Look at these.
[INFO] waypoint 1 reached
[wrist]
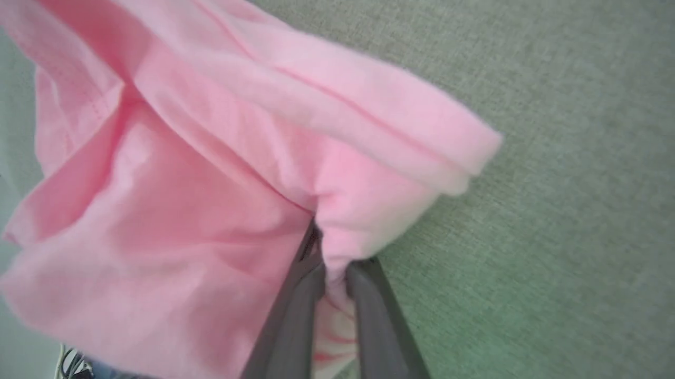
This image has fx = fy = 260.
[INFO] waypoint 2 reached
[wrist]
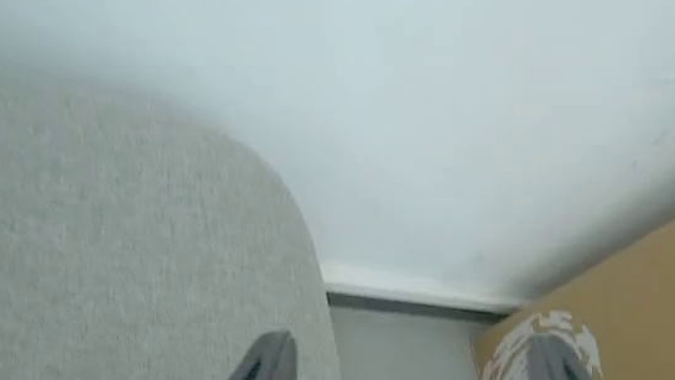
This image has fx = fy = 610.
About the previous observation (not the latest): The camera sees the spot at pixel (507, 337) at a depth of 9.7 centimetres.
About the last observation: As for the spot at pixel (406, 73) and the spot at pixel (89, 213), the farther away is the spot at pixel (406, 73).
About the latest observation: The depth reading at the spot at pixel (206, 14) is 43.1 centimetres.
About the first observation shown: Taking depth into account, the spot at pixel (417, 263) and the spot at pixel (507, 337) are 4.3 centimetres apart.
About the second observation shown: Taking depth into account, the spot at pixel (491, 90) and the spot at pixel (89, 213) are 33.8 centimetres apart.
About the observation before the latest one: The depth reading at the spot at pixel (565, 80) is 9.3 centimetres.
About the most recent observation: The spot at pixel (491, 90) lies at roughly 52.2 centimetres from the camera.
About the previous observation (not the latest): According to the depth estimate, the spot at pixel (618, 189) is 8.8 centimetres from the camera.
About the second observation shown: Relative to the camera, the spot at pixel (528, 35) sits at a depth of 47.6 centimetres.
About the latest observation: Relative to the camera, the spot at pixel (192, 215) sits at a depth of 35.6 centimetres.
